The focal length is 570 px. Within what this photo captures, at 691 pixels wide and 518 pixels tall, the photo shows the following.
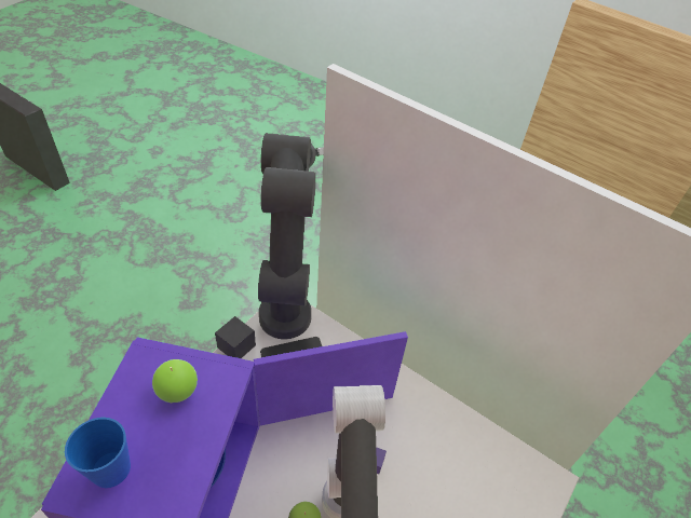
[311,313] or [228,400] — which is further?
[311,313]

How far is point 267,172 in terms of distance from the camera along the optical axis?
1.19 metres

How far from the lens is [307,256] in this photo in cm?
261.9

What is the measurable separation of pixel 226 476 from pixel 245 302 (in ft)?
4.37

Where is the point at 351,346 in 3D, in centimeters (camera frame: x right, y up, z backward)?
(1.1, -16.5, -107.3)

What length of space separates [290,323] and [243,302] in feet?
3.64

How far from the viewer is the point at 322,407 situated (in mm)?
1221

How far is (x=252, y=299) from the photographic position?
2435mm

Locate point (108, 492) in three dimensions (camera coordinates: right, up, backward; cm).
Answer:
(-35.5, -35.1, -87.4)

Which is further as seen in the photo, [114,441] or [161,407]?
[161,407]

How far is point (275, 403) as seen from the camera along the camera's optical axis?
3.793 ft

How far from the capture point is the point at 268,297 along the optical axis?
49.95 inches

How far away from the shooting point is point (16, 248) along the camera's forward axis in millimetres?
2541

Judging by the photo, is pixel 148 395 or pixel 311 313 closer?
pixel 148 395

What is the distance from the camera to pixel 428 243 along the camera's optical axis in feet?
4.19

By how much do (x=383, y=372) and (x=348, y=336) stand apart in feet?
0.73

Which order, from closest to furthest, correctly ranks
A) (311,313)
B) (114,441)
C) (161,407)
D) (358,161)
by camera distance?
(114,441), (161,407), (358,161), (311,313)

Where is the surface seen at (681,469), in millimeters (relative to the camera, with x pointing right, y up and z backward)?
(1225, -769, -2034)

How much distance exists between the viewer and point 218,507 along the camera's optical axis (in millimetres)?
1085

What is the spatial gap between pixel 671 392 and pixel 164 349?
2067 millimetres

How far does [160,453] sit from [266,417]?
30.1 cm

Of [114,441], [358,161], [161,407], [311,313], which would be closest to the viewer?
[114,441]

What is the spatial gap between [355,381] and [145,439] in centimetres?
42.1
